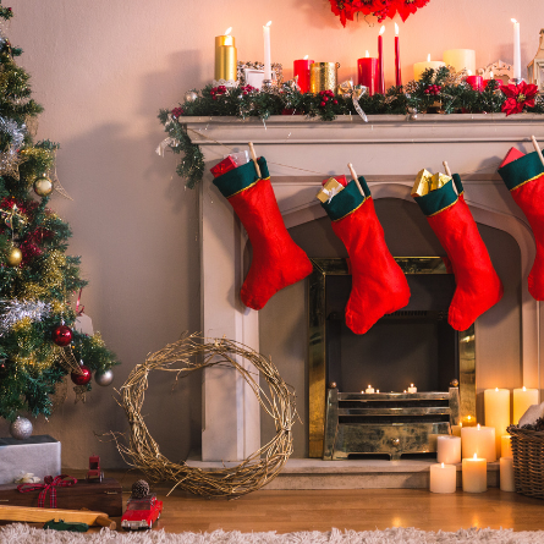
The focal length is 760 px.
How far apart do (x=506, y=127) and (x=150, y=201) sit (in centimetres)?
151

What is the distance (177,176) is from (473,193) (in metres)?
1.24

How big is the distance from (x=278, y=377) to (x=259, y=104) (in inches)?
40.5

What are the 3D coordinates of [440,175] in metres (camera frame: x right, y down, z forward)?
(0.65, -0.37, 2.87)

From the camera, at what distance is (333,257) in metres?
3.13

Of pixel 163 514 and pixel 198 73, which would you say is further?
pixel 198 73

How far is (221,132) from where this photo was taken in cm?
293

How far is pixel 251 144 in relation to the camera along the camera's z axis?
2929 mm

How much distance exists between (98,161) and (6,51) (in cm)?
61

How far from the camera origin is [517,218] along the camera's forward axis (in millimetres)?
3014

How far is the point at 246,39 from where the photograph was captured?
10.7ft

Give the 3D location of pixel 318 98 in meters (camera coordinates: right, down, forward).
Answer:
(0.18, -0.66, 2.86)

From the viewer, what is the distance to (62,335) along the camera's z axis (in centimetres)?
277

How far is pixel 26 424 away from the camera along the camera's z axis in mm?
2800

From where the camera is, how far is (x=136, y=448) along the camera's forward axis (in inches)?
109

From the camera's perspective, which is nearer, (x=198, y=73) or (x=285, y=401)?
(x=285, y=401)

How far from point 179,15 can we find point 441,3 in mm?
1144

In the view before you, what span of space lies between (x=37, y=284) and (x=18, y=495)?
0.74m

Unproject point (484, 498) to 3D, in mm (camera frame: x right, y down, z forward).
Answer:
(767, 814, 2752)

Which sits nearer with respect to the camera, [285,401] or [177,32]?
[285,401]

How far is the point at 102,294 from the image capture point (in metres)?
3.30
